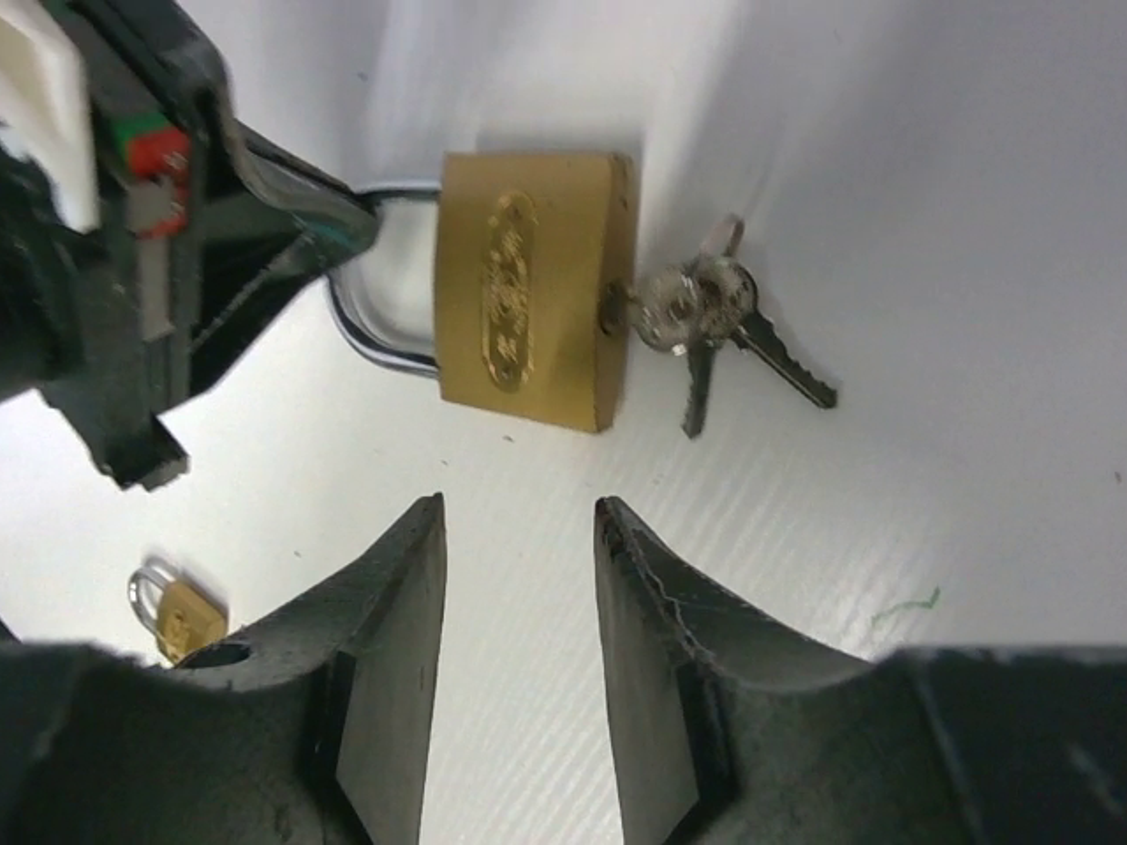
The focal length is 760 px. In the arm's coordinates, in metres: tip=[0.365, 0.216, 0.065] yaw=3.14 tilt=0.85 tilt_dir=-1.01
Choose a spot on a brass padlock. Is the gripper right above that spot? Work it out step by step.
Brass padlock: at (537, 219)
Where the gripper would land: (637, 451)
Error right in the picture: about -0.016 m
Error up in the picture: about 0.058 m
Picture right, in the arm's axes = (cos(yaw), sin(yaw)) = (cos(3.14), sin(3.14)) = (-1.000, 0.002)
Picture up, in the arm's axes = (-sin(yaw), cos(yaw)) = (-0.002, -1.000)
Move = error right * picture right + error up * picture up = -0.016 * (-1.000, 0.002) + 0.058 * (-0.002, -1.000) = (0.016, -0.058) m
New position = tip + move = (0.365, 0.216) + (0.016, -0.058) = (0.381, 0.158) m
Distance to move = sqrt(0.016^2 + (-0.058)^2) = 0.060 m
Lined up (within 0.02 m)? 0.060 >= 0.02, so no
